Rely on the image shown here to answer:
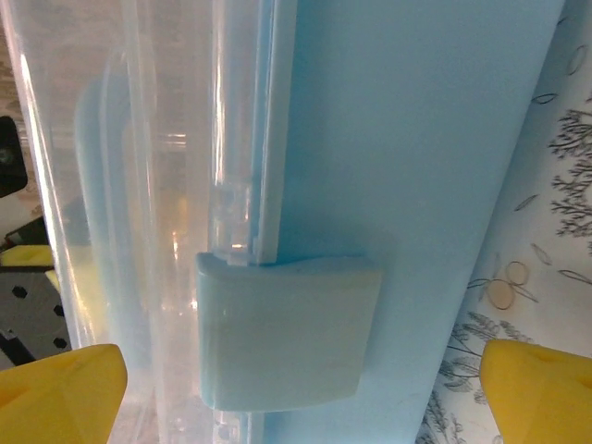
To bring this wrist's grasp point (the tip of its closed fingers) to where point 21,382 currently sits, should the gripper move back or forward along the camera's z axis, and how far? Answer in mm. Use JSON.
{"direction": "back", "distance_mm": 22}

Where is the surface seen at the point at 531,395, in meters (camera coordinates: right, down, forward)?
(0.049, 0.037, 0.075)

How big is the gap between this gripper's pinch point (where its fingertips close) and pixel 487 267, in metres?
0.081

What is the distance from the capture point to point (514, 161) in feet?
0.393

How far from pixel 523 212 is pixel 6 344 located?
0.221 m

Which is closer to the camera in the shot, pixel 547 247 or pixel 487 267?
pixel 547 247

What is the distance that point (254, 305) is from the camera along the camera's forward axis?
0.264 feet

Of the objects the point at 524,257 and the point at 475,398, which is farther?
the point at 475,398

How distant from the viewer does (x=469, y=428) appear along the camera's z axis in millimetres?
141

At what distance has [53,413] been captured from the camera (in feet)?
0.224

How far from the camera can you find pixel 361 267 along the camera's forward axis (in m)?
0.085

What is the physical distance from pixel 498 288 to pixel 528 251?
19 mm

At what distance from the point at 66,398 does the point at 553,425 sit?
96 mm

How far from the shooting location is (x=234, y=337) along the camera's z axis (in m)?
0.083

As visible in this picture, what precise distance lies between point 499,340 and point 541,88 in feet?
0.256

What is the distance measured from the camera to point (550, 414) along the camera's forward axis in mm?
70

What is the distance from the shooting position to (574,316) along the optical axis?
0.331 feet

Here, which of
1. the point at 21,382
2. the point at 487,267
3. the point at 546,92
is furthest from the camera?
the point at 487,267

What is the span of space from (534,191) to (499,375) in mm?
59

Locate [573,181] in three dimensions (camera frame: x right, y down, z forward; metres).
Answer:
(0.077, -0.011, 0.100)

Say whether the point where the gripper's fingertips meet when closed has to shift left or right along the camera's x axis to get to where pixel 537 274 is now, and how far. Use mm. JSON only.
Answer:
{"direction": "right", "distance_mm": 74}

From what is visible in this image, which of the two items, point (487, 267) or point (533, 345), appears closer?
point (533, 345)

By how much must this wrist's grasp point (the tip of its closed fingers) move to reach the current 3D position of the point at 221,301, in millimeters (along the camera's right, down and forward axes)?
(-18, -18, -13)

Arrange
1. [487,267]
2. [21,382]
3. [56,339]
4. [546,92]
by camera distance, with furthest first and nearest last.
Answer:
1. [56,339]
2. [487,267]
3. [546,92]
4. [21,382]

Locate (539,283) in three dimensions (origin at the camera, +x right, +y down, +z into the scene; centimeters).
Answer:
(7.5, 1.9, 11.2)

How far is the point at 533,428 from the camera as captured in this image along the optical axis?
0.246 ft

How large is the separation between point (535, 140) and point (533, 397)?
0.077 m
